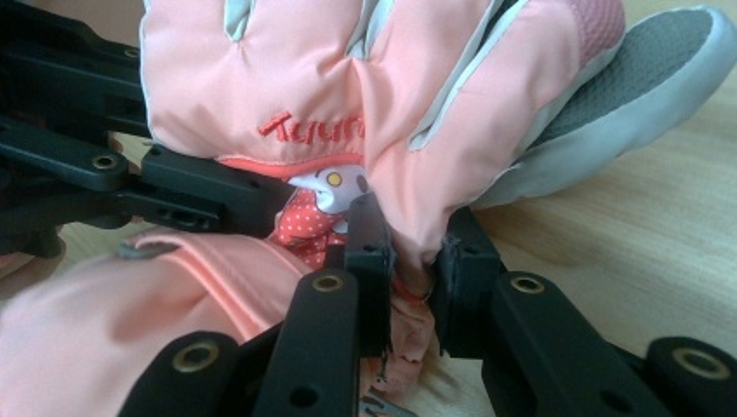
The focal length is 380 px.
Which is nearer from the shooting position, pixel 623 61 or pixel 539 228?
pixel 623 61

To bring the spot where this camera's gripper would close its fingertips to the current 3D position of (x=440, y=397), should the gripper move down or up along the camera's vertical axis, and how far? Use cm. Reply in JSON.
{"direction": "down", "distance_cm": 5.2}

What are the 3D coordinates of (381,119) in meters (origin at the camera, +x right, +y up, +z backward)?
(0.003, 0.020, -0.084)

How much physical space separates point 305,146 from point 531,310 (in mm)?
62

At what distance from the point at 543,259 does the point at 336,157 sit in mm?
77

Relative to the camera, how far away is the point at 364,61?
8.1 cm

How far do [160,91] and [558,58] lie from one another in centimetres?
8.8

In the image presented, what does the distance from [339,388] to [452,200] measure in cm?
4.9

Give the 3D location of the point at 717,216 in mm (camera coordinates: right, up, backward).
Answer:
(101, -2, -108)

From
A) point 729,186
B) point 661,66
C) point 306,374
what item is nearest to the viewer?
point 306,374

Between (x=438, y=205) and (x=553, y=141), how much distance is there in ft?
0.095

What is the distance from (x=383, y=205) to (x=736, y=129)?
0.366ft

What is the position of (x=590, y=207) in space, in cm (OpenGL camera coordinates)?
(7.3, 0.0, -12.3)

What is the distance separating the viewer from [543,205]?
5.07 inches

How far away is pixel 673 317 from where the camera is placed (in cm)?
10.5

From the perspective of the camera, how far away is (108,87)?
12.4 centimetres

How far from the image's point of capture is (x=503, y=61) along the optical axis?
0.075 meters

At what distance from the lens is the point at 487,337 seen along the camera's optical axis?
0.077 m

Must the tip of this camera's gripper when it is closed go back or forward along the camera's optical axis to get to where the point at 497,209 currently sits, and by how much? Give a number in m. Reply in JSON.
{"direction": "forward", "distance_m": 0.022}

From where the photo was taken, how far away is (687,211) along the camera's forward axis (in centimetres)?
11.1

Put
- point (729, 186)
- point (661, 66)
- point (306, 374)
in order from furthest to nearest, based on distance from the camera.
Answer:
point (729, 186) > point (661, 66) > point (306, 374)

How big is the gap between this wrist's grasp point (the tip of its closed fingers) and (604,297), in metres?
0.066

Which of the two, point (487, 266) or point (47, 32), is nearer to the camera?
point (487, 266)

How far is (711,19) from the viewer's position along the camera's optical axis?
0.228ft

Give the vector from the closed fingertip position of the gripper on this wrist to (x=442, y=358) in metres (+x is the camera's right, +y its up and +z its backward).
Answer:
(0.015, -0.041, -0.007)

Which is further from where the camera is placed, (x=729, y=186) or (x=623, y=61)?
(x=729, y=186)

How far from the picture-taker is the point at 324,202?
98mm
